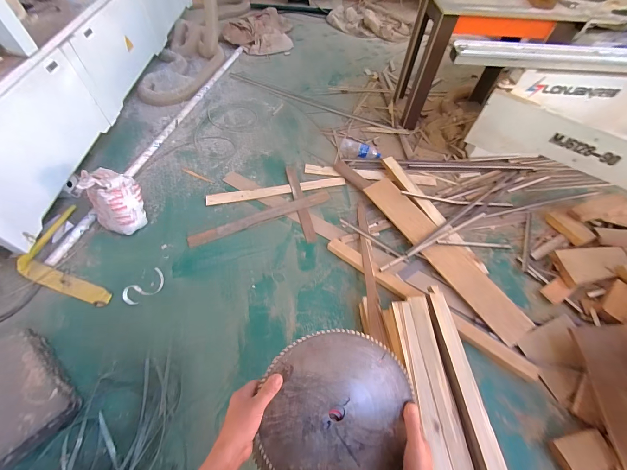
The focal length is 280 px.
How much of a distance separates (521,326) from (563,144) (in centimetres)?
111.2

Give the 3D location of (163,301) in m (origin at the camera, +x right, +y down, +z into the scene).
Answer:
(-0.775, 0.347, 1.426)

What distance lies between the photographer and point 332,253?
1.638m

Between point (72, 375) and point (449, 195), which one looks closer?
point (72, 375)

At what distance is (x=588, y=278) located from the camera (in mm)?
1576

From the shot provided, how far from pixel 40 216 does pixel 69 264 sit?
0.277 meters

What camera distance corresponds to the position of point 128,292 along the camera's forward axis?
140.9 cm

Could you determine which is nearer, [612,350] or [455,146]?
[612,350]

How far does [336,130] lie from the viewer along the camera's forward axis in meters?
2.244

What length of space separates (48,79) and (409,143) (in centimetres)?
224.8

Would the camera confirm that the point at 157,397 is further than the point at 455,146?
No

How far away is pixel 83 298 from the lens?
54.01 inches

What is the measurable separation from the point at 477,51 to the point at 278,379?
193.2 centimetres

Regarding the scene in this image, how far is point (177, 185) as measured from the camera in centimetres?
185.9

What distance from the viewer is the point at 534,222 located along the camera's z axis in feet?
5.959

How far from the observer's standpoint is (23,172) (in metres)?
1.304

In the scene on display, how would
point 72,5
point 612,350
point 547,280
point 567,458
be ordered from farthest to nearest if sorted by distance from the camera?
point 72,5
point 547,280
point 612,350
point 567,458

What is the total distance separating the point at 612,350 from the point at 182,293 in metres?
2.097

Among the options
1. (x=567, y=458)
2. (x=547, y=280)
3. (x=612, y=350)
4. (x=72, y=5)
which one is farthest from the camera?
(x=72, y=5)

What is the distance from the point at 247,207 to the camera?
70.76 inches

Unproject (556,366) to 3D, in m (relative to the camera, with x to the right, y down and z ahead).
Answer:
(1.160, 0.631, 1.316)

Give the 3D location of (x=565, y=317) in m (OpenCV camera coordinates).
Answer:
(1.370, 0.451, 1.499)

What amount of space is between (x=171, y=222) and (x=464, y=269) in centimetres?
174.0
